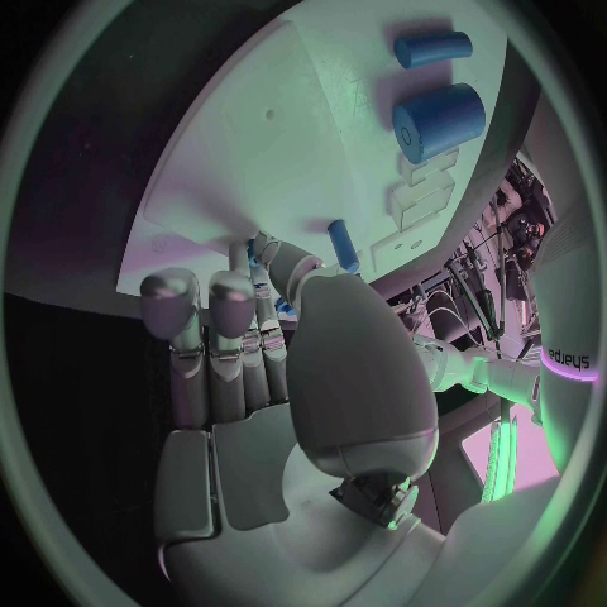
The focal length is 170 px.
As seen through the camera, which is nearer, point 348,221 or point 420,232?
point 348,221

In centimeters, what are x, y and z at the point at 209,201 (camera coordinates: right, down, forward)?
(-5.7, -5.1, 9.2)

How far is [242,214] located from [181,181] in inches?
1.81

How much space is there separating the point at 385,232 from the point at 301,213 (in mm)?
133

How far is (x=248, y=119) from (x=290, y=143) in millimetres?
27

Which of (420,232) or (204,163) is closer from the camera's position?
(204,163)

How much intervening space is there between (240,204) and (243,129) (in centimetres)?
4.3

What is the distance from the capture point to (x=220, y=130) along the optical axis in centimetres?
6.1

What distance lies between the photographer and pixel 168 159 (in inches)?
2.36

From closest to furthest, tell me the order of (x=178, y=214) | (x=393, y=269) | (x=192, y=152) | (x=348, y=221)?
(x=192, y=152) → (x=178, y=214) → (x=348, y=221) → (x=393, y=269)

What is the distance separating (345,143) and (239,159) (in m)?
0.07

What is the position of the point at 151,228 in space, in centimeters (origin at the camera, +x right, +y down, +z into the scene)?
(-11.7, -4.7, 10.0)

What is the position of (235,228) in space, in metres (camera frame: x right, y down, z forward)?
(-0.048, -0.045, 0.119)

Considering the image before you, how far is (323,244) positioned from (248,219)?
8.8 centimetres

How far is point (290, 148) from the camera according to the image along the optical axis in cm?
8.2

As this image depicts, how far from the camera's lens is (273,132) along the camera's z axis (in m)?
0.07

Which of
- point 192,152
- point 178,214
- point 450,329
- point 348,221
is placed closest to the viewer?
point 192,152

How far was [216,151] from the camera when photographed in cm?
6.8

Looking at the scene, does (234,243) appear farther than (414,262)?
No

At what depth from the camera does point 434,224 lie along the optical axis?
8.14 inches

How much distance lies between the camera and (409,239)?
0.715 ft

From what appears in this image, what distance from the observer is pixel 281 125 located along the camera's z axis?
0.07m

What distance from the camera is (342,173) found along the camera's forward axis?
10.6cm
